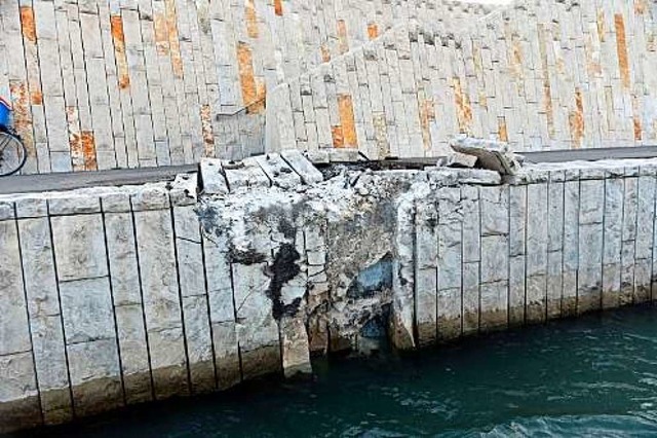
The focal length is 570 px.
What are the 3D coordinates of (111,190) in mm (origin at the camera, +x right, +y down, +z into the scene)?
(-1678, -218, 4434)

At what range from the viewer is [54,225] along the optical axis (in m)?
4.12

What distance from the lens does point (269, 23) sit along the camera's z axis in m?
9.39

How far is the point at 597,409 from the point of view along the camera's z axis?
453cm

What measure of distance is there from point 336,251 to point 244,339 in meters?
1.07

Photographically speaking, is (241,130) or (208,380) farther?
(241,130)

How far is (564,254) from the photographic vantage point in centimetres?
592

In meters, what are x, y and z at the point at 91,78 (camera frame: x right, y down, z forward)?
(-3.32, -1.97, 8.05)

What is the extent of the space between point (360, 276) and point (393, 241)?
0.44m

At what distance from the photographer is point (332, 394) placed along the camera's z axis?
4742 millimetres

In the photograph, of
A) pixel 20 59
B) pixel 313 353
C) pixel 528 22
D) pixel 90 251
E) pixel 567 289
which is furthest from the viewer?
pixel 528 22

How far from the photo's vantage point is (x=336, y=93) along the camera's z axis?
797 cm

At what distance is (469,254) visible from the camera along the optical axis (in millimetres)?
5488

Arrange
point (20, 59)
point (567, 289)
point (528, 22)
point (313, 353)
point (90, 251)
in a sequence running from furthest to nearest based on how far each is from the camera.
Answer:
point (528, 22), point (20, 59), point (567, 289), point (313, 353), point (90, 251)

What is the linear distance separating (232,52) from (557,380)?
6623 mm

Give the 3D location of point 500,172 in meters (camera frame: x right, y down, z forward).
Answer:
(1.67, -0.45, 5.59)

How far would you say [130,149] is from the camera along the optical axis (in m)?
8.11

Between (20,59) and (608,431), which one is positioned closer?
(608,431)

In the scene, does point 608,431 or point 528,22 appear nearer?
point 608,431

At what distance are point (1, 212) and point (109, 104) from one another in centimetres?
444

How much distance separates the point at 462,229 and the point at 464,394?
1511 mm

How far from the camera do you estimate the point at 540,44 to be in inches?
392

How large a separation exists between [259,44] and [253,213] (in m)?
5.34
